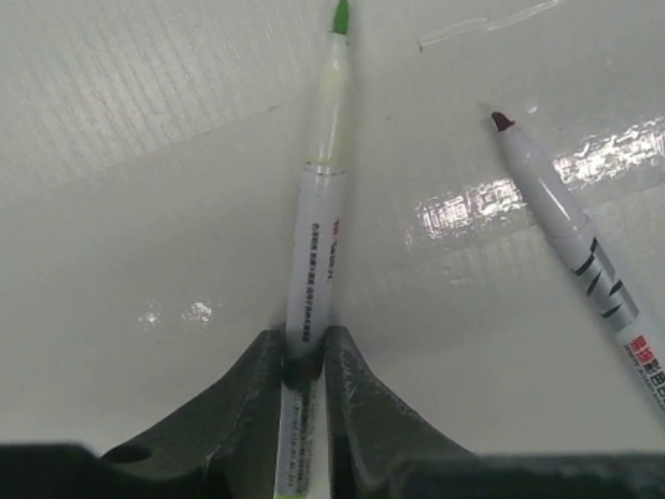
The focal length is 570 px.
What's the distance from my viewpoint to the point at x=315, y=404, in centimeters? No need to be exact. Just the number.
15

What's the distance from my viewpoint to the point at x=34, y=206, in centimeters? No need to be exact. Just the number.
13

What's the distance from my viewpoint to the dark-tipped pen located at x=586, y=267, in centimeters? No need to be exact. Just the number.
13

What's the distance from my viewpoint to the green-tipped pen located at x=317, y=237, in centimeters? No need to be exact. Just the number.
13

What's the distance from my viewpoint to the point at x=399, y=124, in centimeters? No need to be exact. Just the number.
13

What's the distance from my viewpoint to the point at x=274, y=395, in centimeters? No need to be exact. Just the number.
11

